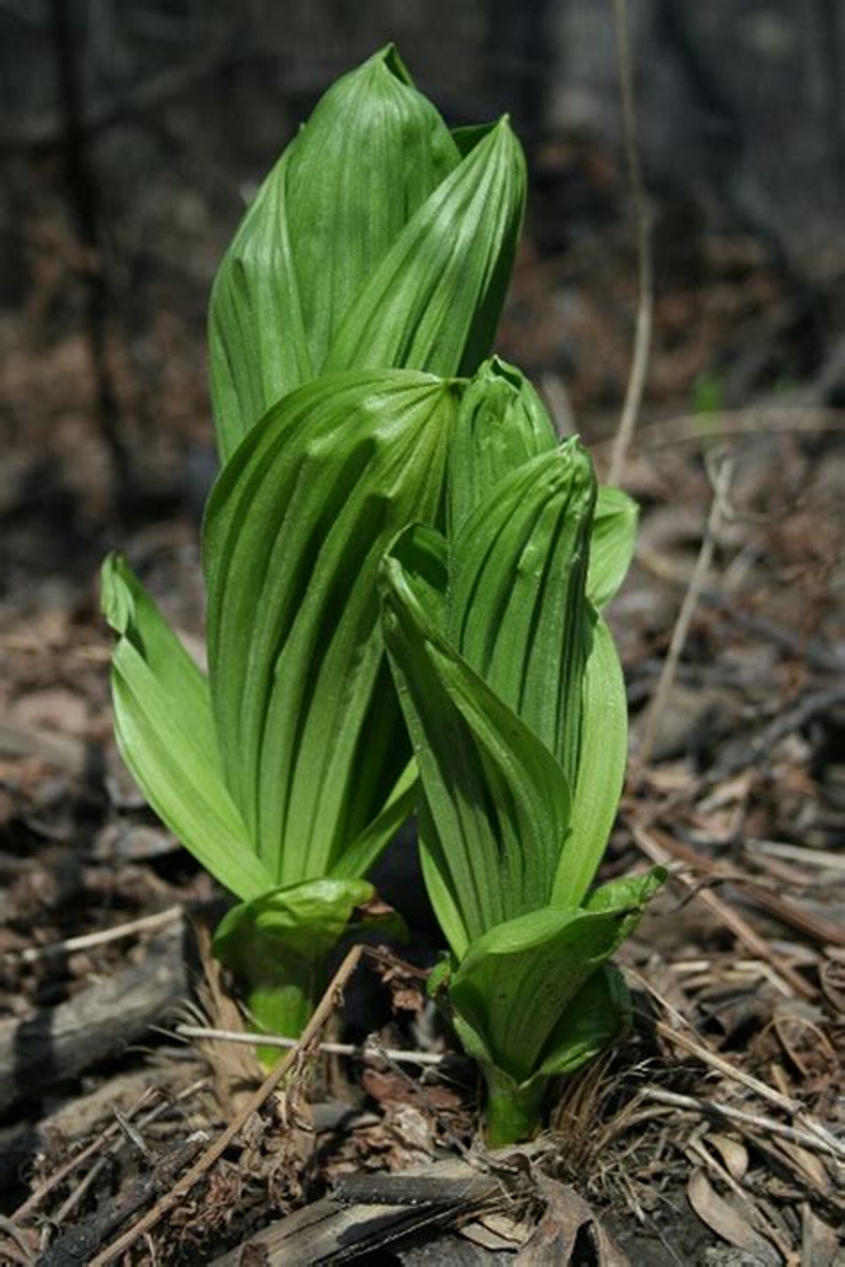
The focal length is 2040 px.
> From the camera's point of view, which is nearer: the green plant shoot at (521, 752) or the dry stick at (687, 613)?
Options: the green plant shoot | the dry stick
the green plant shoot
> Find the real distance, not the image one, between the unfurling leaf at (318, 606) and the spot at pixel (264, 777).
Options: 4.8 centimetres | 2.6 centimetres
4.8 centimetres
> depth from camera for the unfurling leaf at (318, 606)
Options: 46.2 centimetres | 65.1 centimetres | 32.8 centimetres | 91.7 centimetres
46.2 centimetres
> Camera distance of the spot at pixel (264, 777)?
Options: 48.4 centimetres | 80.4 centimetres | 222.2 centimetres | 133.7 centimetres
48.4 centimetres
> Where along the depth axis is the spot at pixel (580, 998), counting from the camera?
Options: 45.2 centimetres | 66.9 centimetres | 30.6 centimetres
45.2 centimetres
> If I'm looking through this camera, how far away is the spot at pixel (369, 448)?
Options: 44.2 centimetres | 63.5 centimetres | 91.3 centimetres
44.2 centimetres
